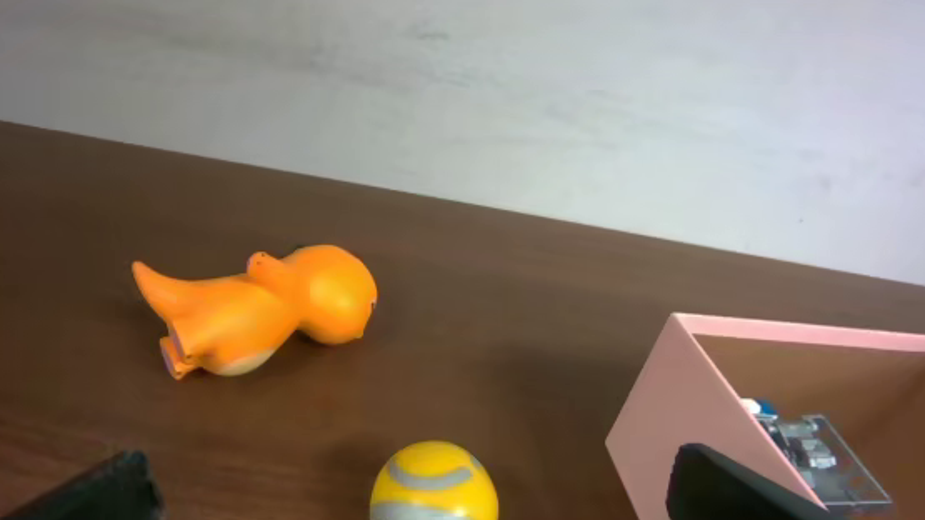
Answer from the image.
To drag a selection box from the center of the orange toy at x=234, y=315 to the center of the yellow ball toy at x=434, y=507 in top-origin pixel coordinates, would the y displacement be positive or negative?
positive
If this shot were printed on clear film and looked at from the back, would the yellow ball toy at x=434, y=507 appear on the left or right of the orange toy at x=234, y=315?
left
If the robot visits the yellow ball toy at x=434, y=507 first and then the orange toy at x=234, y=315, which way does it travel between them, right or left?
left
